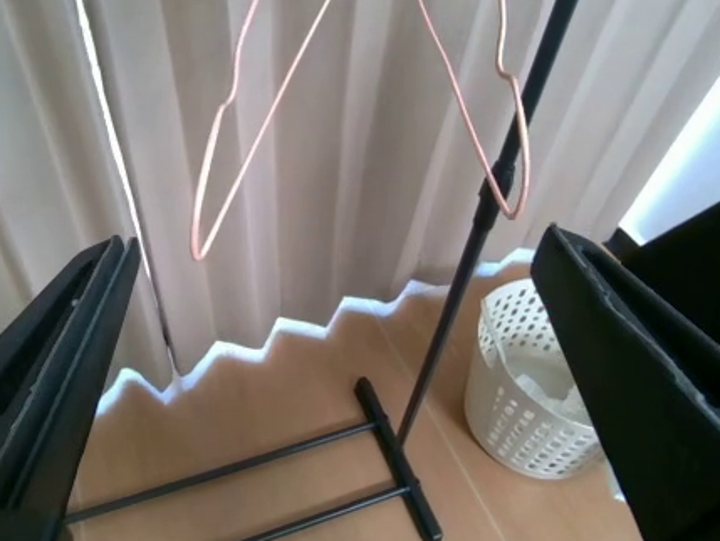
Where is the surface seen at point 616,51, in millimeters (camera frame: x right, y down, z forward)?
(550, -474, 1255)

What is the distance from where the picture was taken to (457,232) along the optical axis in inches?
59.61

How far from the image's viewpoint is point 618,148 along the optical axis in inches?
60.47

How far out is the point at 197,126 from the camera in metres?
0.930

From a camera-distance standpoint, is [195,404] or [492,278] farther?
[492,278]

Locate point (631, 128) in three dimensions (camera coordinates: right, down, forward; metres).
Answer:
(0.691, -0.365, 1.495)

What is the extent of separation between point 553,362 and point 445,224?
452 millimetres

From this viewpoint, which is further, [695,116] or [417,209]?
[695,116]

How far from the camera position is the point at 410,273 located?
1589mm

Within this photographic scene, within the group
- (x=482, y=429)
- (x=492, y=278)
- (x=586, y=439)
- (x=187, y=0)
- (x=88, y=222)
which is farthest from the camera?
(x=492, y=278)

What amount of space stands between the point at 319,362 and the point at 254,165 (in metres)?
0.628

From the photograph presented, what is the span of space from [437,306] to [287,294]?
0.478m

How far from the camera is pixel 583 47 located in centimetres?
120.3

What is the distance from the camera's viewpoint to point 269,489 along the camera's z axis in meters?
1.221

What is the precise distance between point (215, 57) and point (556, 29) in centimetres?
50.9

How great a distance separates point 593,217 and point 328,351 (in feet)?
3.010

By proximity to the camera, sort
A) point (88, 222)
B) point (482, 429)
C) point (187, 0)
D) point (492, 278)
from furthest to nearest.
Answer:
point (492, 278) → point (482, 429) → point (88, 222) → point (187, 0)

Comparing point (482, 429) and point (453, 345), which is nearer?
point (482, 429)

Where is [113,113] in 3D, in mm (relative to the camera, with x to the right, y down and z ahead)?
(-371, -237, 787)

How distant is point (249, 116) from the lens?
955 millimetres

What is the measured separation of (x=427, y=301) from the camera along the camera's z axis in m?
1.661

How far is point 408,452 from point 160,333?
65.0 cm

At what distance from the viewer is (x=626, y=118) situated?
145.1cm
